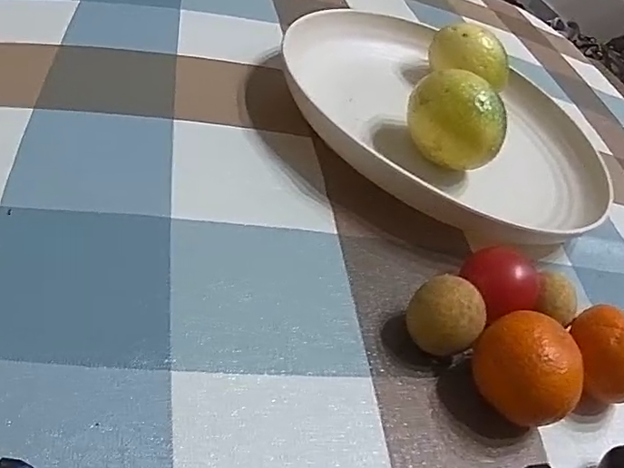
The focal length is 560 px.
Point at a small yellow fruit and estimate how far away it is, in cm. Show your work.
Pixel: (448, 310)
Opposite edges: (417, 344), (475, 287)
Span in pixels = sqrt((475 - 417)**2 + (344 - 287)**2) = 81 px
Real span ~ 2.8 cm
Distance = focal length * real span / span in pixels = 560 * 2.8 / 81 = 19.4 cm
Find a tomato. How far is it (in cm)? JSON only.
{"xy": [508, 281], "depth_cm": 19.2}
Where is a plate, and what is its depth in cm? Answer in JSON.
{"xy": [352, 64], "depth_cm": 30.8}
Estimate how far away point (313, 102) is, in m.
0.226
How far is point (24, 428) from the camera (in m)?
0.142
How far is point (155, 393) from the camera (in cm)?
16.0
